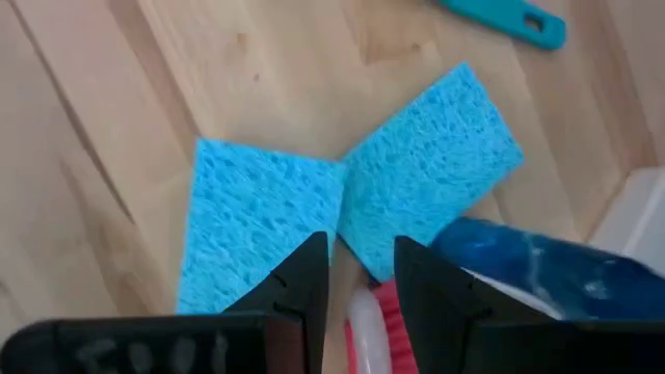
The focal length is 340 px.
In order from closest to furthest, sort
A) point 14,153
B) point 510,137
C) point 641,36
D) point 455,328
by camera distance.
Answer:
point 455,328, point 14,153, point 510,137, point 641,36

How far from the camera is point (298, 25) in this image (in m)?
0.162

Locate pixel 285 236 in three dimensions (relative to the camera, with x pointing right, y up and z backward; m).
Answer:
(-0.021, -0.019, -0.141)

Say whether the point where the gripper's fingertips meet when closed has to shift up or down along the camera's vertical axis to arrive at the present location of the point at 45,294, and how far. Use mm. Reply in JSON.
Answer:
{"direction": "down", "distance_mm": 26}

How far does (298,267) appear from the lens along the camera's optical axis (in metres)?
0.079

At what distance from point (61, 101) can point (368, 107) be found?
13.7 cm

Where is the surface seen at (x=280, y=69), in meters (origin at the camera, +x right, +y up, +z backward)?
(-0.026, 0.058, -0.161)

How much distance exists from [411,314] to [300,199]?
0.069 m

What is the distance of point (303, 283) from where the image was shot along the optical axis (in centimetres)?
7.1

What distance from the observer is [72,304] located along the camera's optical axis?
0.146m

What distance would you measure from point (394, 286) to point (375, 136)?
72mm

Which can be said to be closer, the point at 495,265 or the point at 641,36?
the point at 495,265

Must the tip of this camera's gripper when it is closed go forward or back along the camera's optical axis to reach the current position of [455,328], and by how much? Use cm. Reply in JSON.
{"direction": "back", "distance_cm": 4.5}

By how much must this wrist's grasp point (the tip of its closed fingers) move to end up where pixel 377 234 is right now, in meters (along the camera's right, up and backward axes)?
(0.011, -0.003, -0.057)

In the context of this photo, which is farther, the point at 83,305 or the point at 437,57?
the point at 437,57

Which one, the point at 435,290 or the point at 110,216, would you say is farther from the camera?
the point at 110,216

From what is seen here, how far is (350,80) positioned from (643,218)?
183 mm

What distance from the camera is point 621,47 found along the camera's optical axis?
8.18 inches

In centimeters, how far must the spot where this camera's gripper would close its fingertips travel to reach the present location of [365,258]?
5.9

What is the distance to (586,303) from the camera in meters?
0.110

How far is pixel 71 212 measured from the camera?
144 mm

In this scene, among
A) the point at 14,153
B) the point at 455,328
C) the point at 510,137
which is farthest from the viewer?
the point at 510,137

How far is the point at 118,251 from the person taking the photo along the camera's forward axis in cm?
14.9

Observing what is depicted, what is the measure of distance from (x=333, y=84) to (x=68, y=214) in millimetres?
133

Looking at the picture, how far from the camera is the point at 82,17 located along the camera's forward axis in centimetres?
14.1

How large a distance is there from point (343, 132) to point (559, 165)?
136 millimetres

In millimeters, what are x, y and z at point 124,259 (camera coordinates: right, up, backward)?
(-95, -31, -149)
